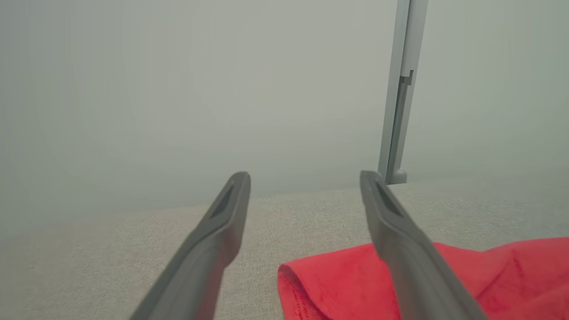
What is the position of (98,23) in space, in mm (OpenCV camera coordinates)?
(-326, -241, 504)

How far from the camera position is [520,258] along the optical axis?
18.8 centimetres

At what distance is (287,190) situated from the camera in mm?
694

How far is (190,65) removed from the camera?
1.817ft

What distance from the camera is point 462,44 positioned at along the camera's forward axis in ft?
2.007

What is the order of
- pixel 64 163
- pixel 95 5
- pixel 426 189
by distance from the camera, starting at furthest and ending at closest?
pixel 64 163
pixel 95 5
pixel 426 189

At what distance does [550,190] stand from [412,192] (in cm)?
21.0

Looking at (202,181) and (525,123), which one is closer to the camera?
(202,181)

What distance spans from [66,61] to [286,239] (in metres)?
0.522

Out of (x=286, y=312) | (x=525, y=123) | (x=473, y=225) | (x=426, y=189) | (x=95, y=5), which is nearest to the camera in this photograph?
(x=286, y=312)

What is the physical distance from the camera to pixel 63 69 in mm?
524

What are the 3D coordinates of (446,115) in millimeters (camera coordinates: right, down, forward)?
(422, -116, 682)

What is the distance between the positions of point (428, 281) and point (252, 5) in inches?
22.62

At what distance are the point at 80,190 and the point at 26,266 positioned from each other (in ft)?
1.195

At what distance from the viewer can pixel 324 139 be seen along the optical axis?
0.659 m

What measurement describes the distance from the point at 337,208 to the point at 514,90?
674 mm

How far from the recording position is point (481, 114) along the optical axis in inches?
27.18

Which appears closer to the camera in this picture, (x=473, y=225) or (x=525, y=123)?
(x=473, y=225)

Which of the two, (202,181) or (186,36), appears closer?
(186,36)

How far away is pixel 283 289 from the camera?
0.232 meters

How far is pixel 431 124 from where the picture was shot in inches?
27.16

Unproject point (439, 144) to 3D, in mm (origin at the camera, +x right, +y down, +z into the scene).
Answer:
(422, -42, 717)

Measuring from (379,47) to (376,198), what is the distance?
0.595 m
